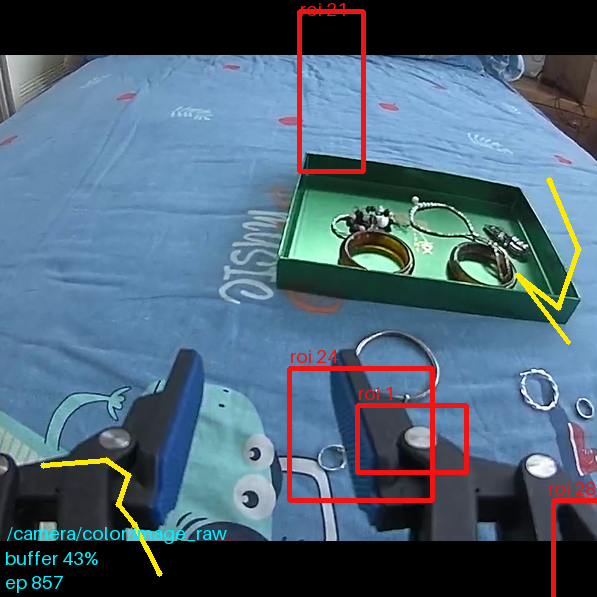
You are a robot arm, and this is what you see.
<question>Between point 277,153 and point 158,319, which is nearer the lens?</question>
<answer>Of the two, point 158,319 and point 277,153, the one nearest the camera is point 158,319.</answer>
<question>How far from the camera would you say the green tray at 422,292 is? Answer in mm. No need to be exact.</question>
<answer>The green tray at 422,292 sits 356 mm from the camera.</answer>
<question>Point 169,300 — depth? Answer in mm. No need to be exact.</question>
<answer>The depth of point 169,300 is 358 mm.</answer>
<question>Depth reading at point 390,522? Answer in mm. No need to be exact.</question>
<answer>The z-distance from the camera to point 390,522 is 73 mm.</answer>
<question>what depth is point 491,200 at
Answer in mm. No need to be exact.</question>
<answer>Seen from the camera, point 491,200 lies at a depth of 512 mm.</answer>
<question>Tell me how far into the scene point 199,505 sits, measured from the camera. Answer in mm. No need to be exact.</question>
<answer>From the lens, point 199,505 is about 244 mm away.</answer>
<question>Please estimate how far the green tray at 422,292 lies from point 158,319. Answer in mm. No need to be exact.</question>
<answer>A straight line from the green tray at 422,292 to point 158,319 would be 230 mm long.</answer>
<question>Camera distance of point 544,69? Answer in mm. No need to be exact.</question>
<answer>The camera sees point 544,69 at a depth of 1598 mm.</answer>
